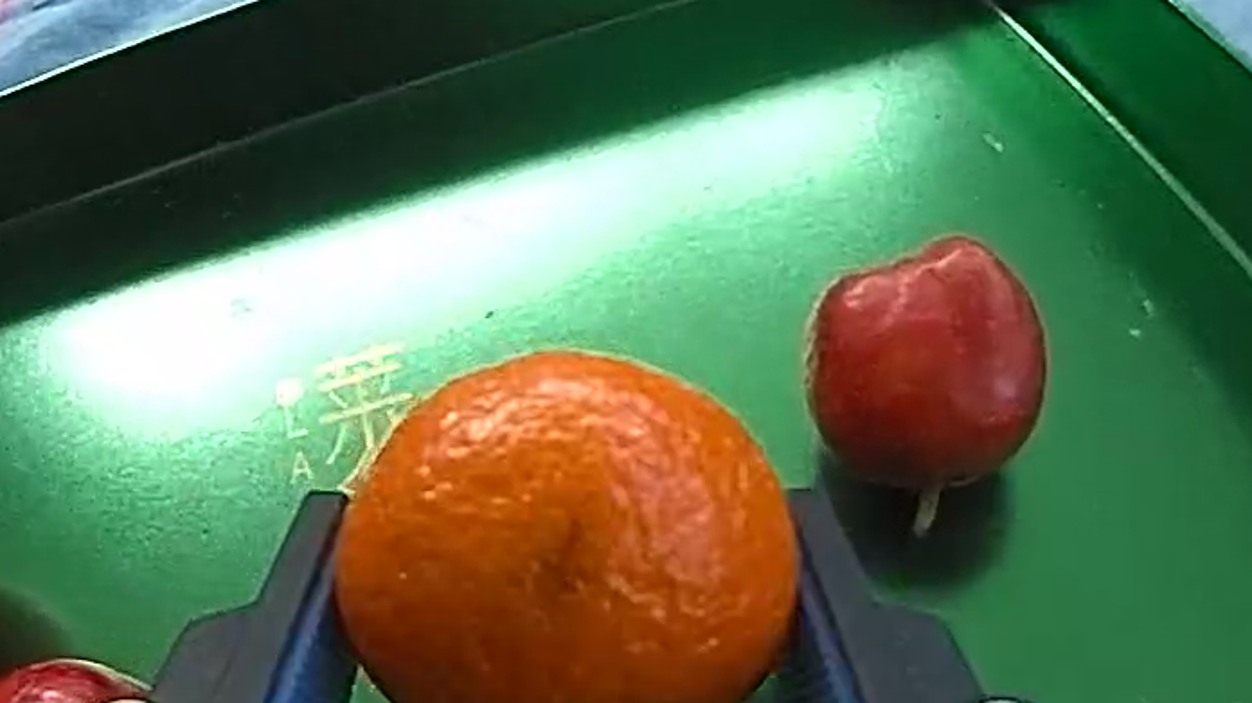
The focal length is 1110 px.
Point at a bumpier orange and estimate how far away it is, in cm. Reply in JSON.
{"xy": [569, 549], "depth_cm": 8.9}
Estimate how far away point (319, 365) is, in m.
0.185
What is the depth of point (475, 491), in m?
0.093
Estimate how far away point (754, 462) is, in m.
0.101
